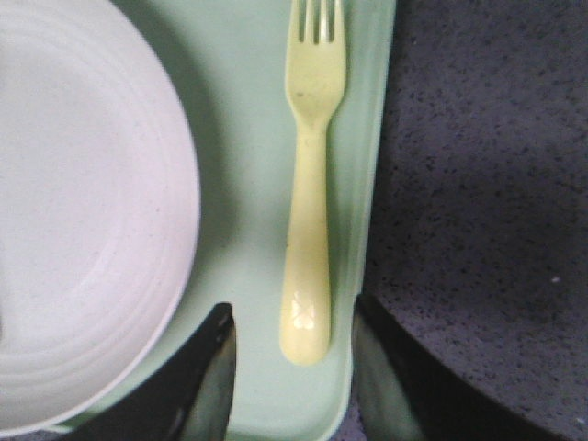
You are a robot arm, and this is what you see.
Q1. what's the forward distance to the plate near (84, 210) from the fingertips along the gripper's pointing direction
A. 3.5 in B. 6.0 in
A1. A.

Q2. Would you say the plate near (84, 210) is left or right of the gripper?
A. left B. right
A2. A.

